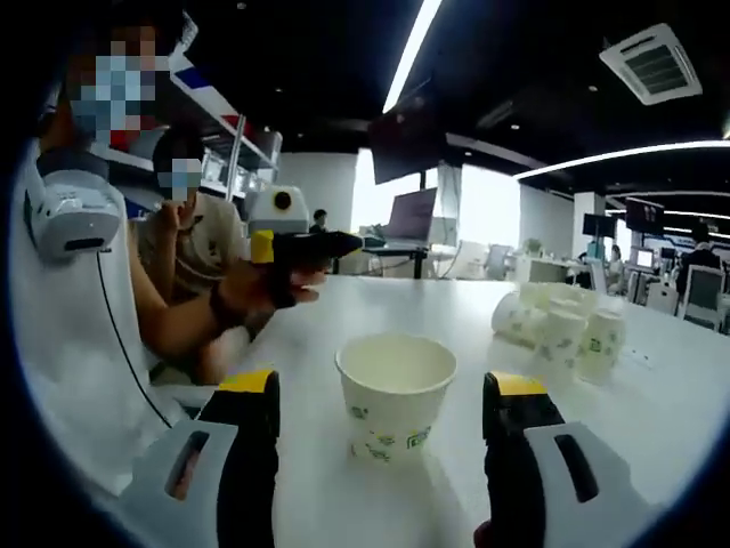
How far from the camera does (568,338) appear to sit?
0.192 m

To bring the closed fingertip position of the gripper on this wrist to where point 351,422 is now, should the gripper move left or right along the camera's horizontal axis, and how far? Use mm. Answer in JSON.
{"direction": "left", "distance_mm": 28}

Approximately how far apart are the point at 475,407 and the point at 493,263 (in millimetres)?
3564

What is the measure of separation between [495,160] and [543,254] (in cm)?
241.1

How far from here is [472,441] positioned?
0.147 m

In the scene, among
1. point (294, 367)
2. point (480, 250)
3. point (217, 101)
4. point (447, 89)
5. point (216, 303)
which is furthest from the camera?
point (480, 250)

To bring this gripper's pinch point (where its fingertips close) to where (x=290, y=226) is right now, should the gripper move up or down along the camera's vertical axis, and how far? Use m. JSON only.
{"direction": "up", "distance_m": 0.103}

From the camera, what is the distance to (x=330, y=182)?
4632 millimetres

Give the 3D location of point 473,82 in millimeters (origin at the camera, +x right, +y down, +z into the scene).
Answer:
(1244, -2390, 2327)

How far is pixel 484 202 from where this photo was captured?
4994mm

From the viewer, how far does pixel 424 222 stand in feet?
3.069

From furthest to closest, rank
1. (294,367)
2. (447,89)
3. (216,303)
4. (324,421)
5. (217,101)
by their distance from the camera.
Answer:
1. (447,89)
2. (217,101)
3. (216,303)
4. (294,367)
5. (324,421)

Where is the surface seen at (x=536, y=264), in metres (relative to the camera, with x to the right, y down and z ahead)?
(2.574, -0.010, 3.358)

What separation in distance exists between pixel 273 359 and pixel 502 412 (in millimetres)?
259

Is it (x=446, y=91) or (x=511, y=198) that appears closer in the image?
(x=446, y=91)

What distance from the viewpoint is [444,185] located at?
488.3 centimetres

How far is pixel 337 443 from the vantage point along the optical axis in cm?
14.4

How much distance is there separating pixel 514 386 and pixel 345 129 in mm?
4595

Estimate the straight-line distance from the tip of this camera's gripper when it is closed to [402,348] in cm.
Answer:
3.1

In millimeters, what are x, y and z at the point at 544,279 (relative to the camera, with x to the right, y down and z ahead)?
(2784, 240, 3382)

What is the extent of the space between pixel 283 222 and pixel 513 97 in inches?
144.91

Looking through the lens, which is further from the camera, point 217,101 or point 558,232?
point 558,232

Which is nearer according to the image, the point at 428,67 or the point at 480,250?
the point at 428,67

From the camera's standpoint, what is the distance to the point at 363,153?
4.637m

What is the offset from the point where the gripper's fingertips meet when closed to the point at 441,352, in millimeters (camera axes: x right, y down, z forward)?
(29, 1, 18)

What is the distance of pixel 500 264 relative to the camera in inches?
131.47

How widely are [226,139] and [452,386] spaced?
2.695m
